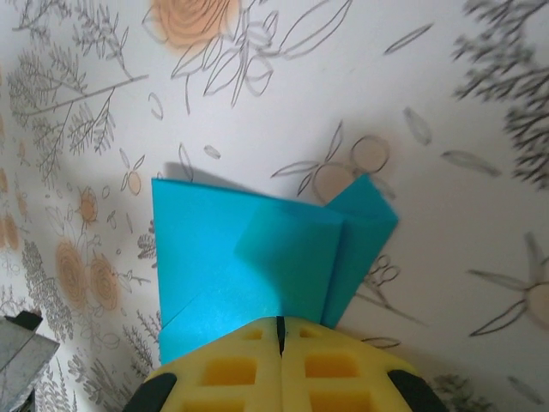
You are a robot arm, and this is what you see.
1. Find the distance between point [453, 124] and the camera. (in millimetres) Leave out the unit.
63
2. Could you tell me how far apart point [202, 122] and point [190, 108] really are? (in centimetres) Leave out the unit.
0.7
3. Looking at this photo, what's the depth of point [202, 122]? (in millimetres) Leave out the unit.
105
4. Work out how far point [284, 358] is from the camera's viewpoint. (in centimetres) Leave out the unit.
6.8
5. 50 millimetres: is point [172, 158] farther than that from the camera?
yes
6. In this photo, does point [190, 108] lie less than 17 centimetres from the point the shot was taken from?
yes
